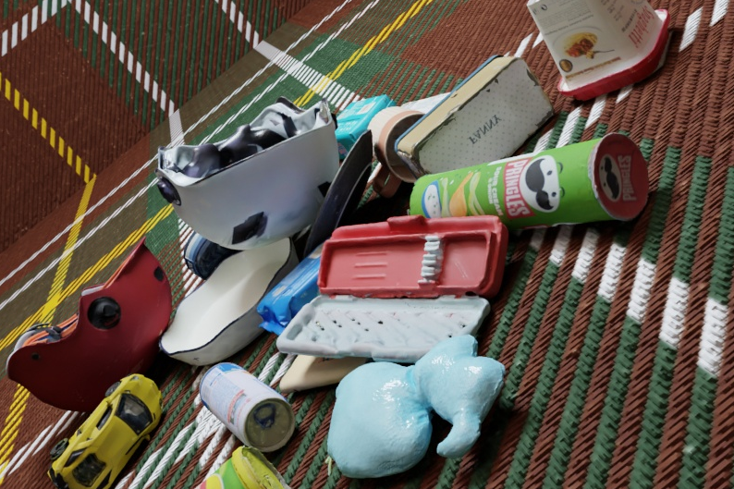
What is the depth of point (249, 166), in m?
0.960
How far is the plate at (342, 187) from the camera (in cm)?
100.6
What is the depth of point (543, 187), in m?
0.734
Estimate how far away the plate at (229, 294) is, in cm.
104.9
